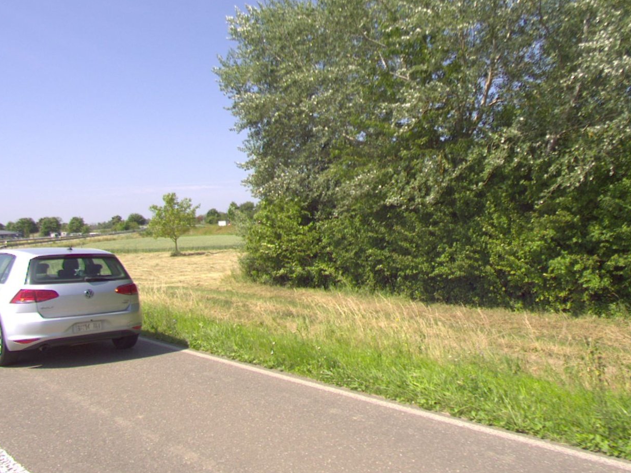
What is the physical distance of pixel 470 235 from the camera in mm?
13876

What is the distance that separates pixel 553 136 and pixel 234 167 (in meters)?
12.6

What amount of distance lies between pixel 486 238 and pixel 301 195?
6.98m

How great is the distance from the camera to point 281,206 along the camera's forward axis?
20.9 meters

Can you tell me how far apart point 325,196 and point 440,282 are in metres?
4.76

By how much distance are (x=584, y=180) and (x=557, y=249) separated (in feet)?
5.91

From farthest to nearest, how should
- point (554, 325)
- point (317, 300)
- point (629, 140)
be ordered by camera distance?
point (317, 300), point (554, 325), point (629, 140)

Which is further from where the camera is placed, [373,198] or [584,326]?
[373,198]

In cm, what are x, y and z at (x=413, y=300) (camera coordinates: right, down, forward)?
(304, 194, 1587)

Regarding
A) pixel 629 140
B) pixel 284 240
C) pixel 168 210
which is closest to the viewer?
pixel 629 140

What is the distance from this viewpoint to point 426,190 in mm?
15245

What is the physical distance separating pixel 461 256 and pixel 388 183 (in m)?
2.85

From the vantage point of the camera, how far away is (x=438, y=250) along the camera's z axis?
51.8 ft

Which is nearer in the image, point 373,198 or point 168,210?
point 373,198

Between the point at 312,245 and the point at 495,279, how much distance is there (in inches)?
323

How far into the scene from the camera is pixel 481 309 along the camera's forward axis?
14098 millimetres

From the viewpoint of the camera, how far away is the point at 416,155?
1520 centimetres

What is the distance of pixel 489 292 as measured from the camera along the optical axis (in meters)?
14.2

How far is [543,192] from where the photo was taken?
41.6 feet

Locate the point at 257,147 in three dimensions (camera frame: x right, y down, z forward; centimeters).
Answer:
(-247, -368, 2203)

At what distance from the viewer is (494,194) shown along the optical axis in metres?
13.3

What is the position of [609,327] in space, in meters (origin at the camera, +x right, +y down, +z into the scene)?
(6.61, 1.98, 11.39)

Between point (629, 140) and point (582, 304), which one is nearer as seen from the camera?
point (629, 140)
